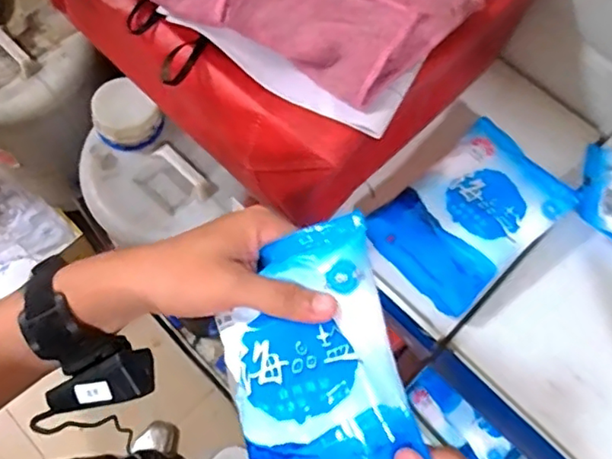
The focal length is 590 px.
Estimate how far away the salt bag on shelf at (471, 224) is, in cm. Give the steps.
Edges: (393, 287), (527, 156)
Real size ≈ 17.4 cm
Size in the image = √((527 - 393)² + (287 - 156)²) = 187 px
Distance = focal length × real size / size in the image = 590 × 17.4 / 187 = 54.9 cm
